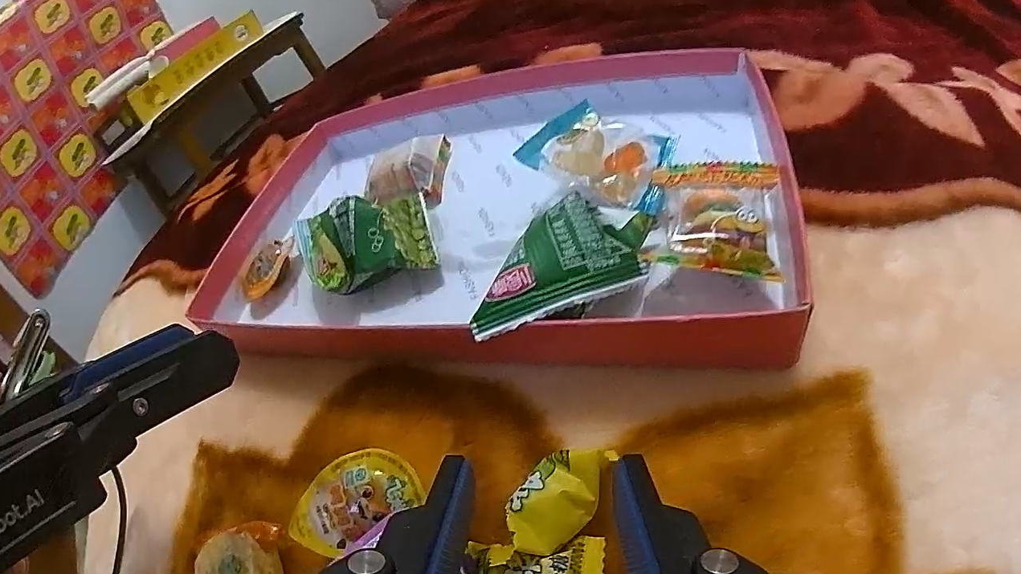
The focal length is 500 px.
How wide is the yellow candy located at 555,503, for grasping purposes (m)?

0.020 m

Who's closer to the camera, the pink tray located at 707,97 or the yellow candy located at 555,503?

The yellow candy

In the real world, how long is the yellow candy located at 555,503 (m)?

0.035 m

